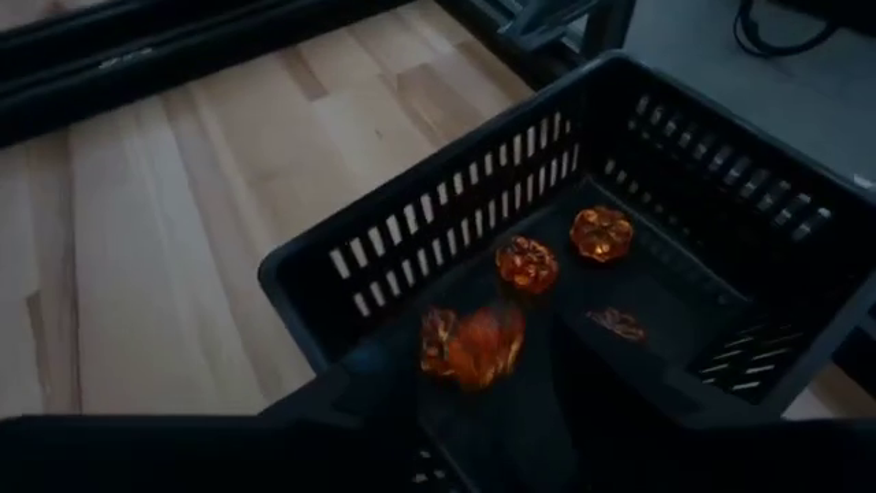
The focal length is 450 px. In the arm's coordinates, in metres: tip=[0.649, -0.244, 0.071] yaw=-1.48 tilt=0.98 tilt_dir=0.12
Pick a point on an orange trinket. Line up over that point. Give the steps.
Orange trinket: pixel (471, 347)
Where the gripper would land: (481, 377)
Error right in the image ≈ -0.003 m
Error up in the image ≈ 0.009 m
Image right, in the arm's axes = (cos(yaw), sin(yaw)) = (cos(-1.48), sin(-1.48)) = (0.091, -0.996)
Image up, in the arm's axes = (-sin(yaw), cos(yaw)) = (0.996, 0.091)
Move = error right × image right + error up × image up = -0.003 × (0.091, -0.996) + 0.009 × (0.996, 0.091) = (0.009, 0.004) m
Target = tip + move = (0.649, -0.244) + (0.009, 0.004) = (0.658, -0.240) m
Distance to move = √(0.009² + 0.004²) = 0.010 m
Lined up already (within 0.02 m)? 0.010 < 0.02, so yes
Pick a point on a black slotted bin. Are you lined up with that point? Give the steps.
Black slotted bin: pixel (409, 234)
Where the gripper would land: (481, 377)
Error right in the image ≈ -0.023 m
Error up in the image ≈ 0.042 m
Image right, in the arm's axes = (cos(yaw), sin(yaw)) = (cos(-1.48), sin(-1.48)) = (0.091, -0.996)
Image up, in the arm's axes = (-sin(yaw), cos(yaw)) = (0.996, 0.091)
Move = error right × image right + error up × image up = -0.023 × (0.091, -0.996) + 0.042 × (0.996, 0.091) = (0.040, 0.027) m
Target = tip + move = (0.649, -0.244) + (0.040, 0.027) = (0.689, -0.217) m
Distance to move = √(0.040² + 0.027²) = 0.048 m
Lined up (within 0.02 m)? 0.048 ≥ 0.02, so no
